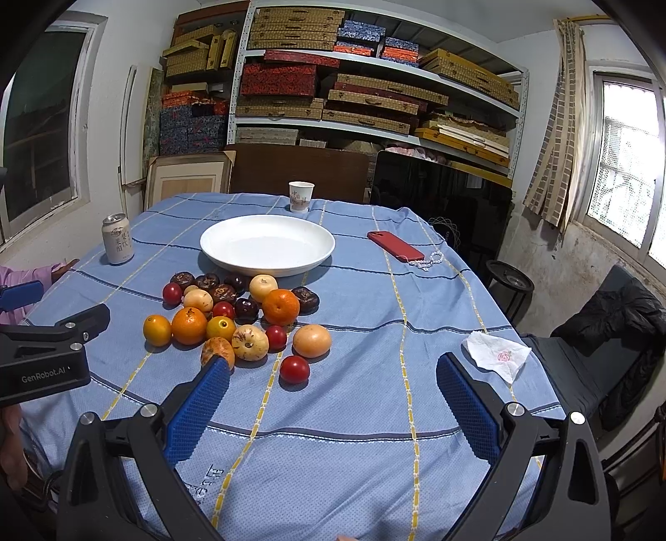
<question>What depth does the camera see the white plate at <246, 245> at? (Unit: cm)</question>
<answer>48.7 centimeters</answer>
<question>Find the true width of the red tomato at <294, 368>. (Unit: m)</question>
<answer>0.030 meters</answer>
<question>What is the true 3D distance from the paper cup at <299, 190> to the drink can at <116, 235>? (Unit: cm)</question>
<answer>48.4 centimeters</answer>
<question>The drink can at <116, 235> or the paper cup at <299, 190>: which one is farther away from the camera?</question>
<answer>the paper cup</answer>
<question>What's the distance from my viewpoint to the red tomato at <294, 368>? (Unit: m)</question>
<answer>0.243 meters</answer>
